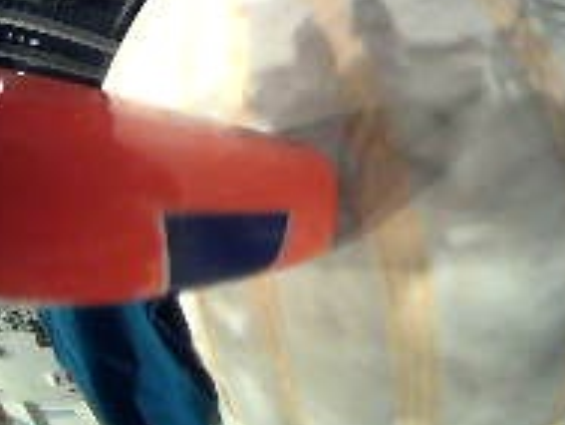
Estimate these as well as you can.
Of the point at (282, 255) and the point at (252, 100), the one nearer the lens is the point at (282, 255).
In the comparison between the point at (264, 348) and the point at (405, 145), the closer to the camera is the point at (405, 145).
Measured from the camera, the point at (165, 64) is 19.4 cm away.
